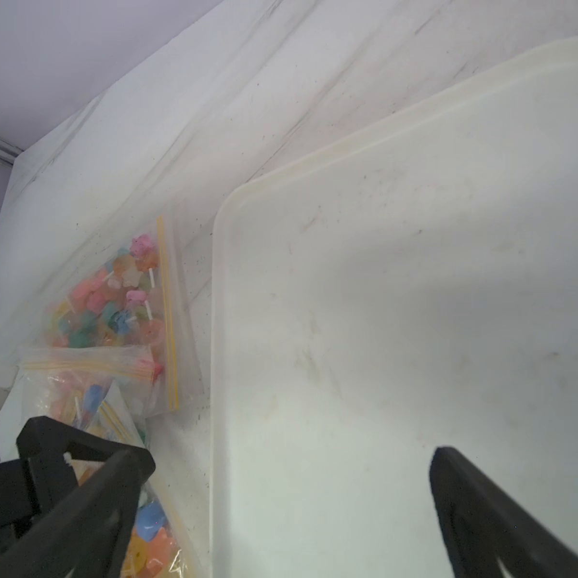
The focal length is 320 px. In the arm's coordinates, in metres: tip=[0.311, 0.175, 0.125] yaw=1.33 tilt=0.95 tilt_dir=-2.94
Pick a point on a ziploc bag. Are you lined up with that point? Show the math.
Ziploc bag: at (121, 308)
Going straight down, the gripper lands at: (380, 443)
Error right in the picture ≈ -0.234 m
Error up in the picture ≈ 0.103 m
Picture right, in the arm's axes = (cos(yaw), sin(yaw)) = (cos(1.33), sin(1.33)) = (0.238, 0.971)
Picture up, in the arm's axes = (-sin(yaw), cos(yaw)) = (-0.971, 0.238)
Move = error right × picture right + error up × picture up = -0.234 × (0.238, 0.971) + 0.103 × (-0.971, 0.238) = (-0.156, -0.203) m
New position = tip + move = (0.311, 0.175) + (-0.156, -0.203) = (0.155, -0.028) m
Distance to move = √((-0.156)² + (-0.203)²) = 0.256 m
Lined up (within 0.02 m)? 0.256 ≥ 0.02, so no
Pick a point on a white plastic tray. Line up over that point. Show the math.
White plastic tray: at (480, 282)
Going straight down, the gripper lands at: (380, 443)
Error right in the picture ≈ 0.063 m
Error up in the picture ≈ 0.077 m
Picture right, in the arm's axes = (cos(yaw), sin(yaw)) = (cos(1.33), sin(1.33)) = (0.238, 0.971)
Picture up, in the arm's axes = (-sin(yaw), cos(yaw)) = (-0.971, 0.238)
Move = error right × picture right + error up × picture up = 0.063 × (0.238, 0.971) + 0.077 × (-0.971, 0.238) = (-0.060, 0.079) m
New position = tip + move = (0.311, 0.175) + (-0.060, 0.079) = (0.251, 0.254) m
Distance to move = √((-0.060)² + 0.079²) = 0.099 m
Lined up before moving (within 0.02 m)? 0.099 ≥ 0.02, so no
